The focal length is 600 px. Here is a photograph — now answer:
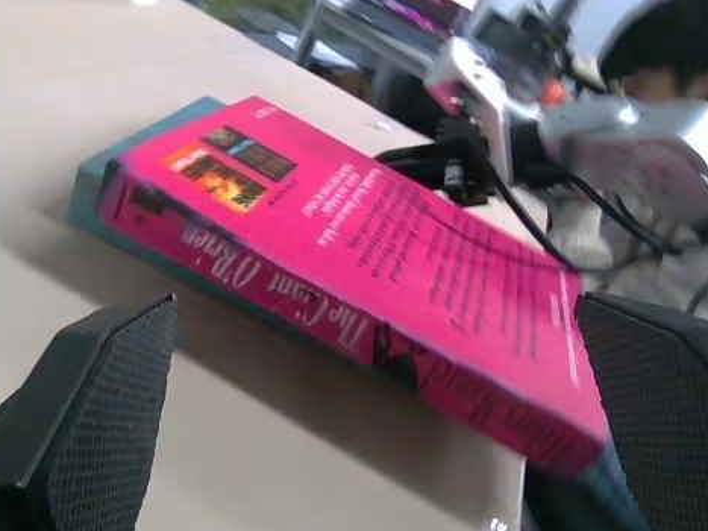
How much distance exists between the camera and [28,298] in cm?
26.0

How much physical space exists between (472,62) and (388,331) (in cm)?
23.3

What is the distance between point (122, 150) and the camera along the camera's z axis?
27.5cm

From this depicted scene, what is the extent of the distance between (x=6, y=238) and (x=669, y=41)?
2.905 feet

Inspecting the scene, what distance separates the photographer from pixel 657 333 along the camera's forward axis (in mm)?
82

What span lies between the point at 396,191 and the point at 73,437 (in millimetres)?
327

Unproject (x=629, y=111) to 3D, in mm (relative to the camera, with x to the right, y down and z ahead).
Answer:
(172, -97, 382)

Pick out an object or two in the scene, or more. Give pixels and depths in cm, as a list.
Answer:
- person (687, 40): 83.9 cm

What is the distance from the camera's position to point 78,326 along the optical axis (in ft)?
0.257

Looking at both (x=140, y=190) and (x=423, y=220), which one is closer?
(x=140, y=190)

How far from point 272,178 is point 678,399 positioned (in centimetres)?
26.9

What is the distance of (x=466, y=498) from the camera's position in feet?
0.925

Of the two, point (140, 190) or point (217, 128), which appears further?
point (217, 128)

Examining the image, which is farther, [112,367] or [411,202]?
[411,202]

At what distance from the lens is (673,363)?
0.255ft

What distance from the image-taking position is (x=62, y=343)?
73 mm

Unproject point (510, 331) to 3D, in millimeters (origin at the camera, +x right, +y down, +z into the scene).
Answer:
(77, 33, 302)

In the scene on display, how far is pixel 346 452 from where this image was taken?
27.1 centimetres
